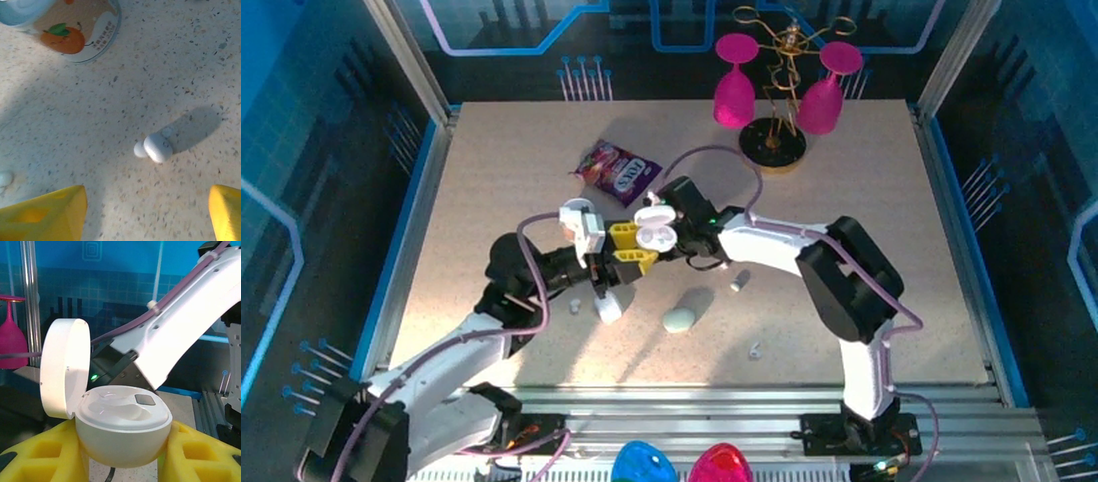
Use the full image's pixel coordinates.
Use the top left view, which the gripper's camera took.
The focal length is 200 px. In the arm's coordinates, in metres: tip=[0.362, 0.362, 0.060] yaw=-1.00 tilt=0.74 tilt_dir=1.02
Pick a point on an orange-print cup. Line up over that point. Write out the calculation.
Orange-print cup: at (68, 25)
Spot straight below the gripper: (171, 184)
Gap right in the picture ≈ -0.058 m
Gap up in the picture ≈ 0.108 m
Picture right, in the arm's axes = (cos(yaw), sin(yaw)) = (cos(-1.00), sin(-1.00)) = (0.540, -0.841)
Picture up, in the arm's axes = (-sin(yaw), cos(yaw)) = (0.841, 0.540)
Move = gap right × picture right + gap up × picture up = -0.058 × (0.540, -0.841) + 0.108 × (0.841, 0.540) = (0.060, 0.107) m
New position = tip + move = (0.362, 0.362) + (0.060, 0.107) = (0.422, 0.469) m
Distance to move = √(0.060² + 0.107²) = 0.123 m
Lined up already (within 0.02 m)? 0.123 ≥ 0.02, so no
